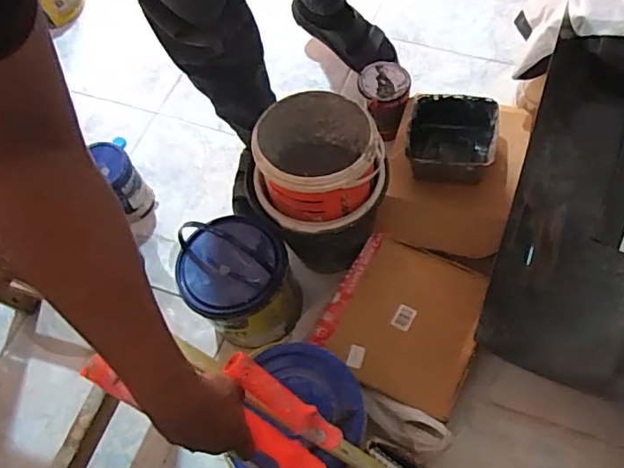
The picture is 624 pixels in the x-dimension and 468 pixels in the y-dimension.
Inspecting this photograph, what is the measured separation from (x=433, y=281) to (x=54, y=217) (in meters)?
0.637

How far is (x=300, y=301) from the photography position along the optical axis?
1.024 meters

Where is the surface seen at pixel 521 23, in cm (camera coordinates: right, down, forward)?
(42.1, -42.0, 101.9)

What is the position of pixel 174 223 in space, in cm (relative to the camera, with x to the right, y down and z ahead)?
(-28.5, -2.0, 111.8)

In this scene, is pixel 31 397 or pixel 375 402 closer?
pixel 375 402

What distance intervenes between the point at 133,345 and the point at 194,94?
915mm

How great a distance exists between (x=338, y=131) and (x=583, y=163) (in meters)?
0.408

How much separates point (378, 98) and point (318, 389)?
60.4 centimetres

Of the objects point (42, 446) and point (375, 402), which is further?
point (42, 446)

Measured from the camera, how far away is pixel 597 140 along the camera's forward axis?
81.5 centimetres

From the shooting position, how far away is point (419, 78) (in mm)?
1244

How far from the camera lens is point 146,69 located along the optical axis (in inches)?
52.58

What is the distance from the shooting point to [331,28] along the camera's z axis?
122.2cm

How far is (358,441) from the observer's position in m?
0.699

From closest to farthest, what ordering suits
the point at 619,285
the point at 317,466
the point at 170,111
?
the point at 317,466
the point at 619,285
the point at 170,111

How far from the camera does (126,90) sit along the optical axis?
4.207 ft

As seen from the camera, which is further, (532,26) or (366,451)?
(532,26)

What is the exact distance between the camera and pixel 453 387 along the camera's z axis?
80.2cm

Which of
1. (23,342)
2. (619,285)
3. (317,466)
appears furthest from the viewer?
(23,342)

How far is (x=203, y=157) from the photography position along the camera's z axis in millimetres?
1192

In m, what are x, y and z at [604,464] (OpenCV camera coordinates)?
(0.480, 0.378, 0.790)

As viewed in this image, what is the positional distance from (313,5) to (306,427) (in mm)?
896

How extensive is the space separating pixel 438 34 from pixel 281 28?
1.292 ft
